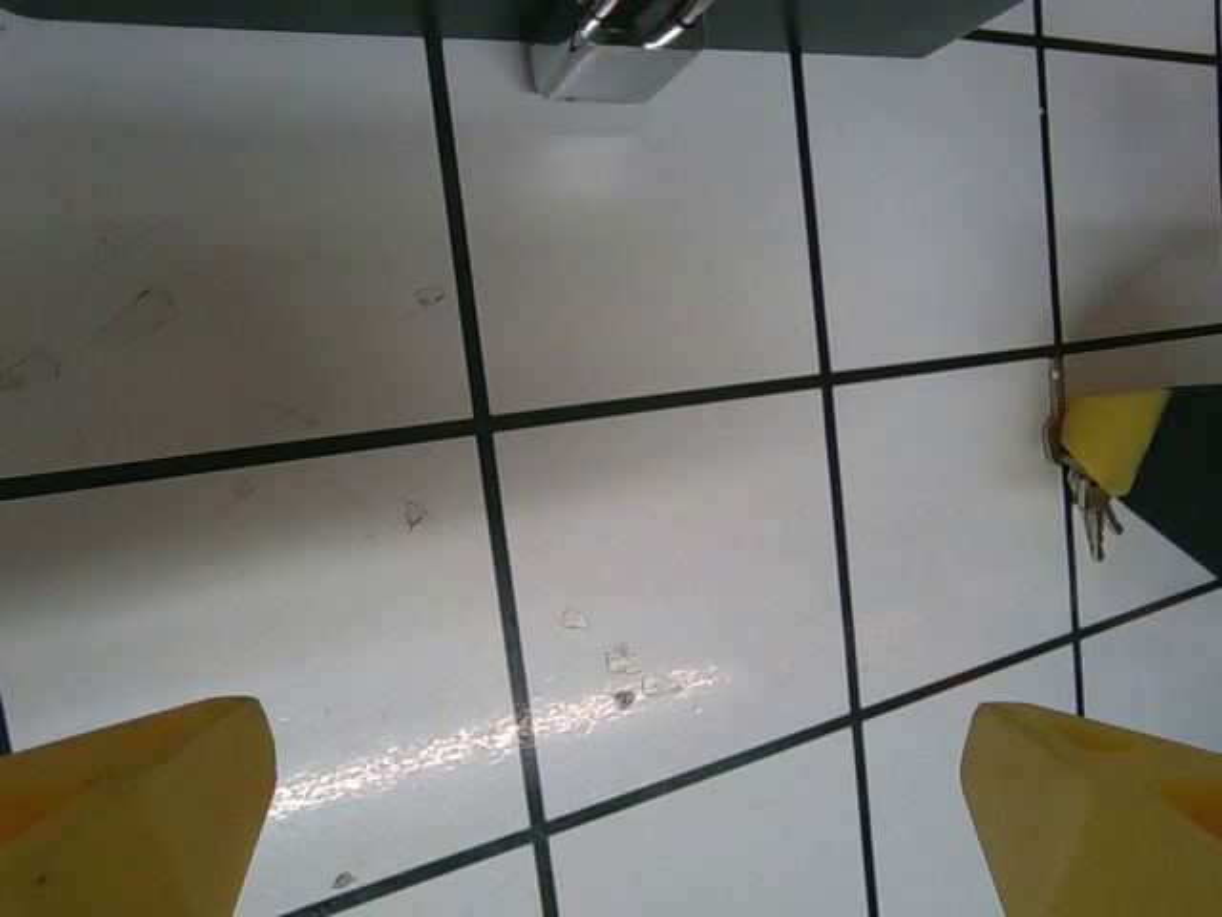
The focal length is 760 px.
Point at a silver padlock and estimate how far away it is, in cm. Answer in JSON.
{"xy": [604, 48], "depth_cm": 15.1}
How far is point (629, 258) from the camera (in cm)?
18.7
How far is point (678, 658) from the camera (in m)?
0.197
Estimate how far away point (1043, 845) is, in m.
0.077
